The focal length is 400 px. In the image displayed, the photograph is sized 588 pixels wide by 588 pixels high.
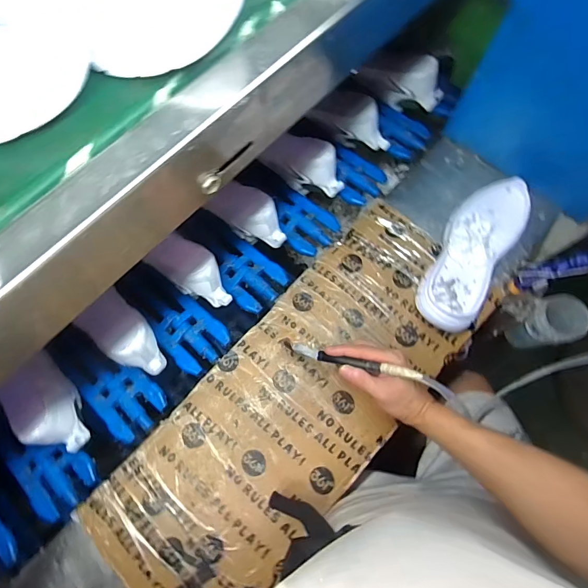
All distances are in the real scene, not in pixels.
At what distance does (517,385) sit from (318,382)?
387 mm

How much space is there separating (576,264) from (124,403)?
0.69 meters

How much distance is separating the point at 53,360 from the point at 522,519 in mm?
646

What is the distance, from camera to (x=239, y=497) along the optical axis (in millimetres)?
535

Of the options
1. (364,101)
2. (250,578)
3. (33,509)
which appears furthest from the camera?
(364,101)

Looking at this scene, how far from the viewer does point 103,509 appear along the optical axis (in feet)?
1.70

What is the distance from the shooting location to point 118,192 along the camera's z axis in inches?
9.74

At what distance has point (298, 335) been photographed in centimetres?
61.6

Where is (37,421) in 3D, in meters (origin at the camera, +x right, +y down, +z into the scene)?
(-0.342, 0.171, 0.497)

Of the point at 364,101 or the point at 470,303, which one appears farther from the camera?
the point at 364,101

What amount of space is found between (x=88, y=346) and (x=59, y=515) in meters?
0.25

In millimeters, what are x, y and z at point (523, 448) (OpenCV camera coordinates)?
(244, 165, 455)

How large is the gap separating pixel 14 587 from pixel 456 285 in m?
0.75

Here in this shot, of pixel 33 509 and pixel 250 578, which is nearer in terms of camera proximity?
pixel 250 578

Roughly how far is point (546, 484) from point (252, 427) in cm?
34.2

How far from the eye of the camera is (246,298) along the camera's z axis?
0.68m

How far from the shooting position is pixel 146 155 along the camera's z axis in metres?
0.26

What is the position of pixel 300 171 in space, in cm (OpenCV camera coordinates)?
(0.8, -21.3, 69.1)

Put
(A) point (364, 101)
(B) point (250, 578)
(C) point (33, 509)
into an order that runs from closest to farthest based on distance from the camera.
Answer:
(B) point (250, 578) → (C) point (33, 509) → (A) point (364, 101)

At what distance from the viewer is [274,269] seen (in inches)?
27.44

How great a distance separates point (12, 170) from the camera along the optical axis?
254mm

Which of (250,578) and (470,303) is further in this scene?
(470,303)

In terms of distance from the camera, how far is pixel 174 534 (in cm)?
51.5
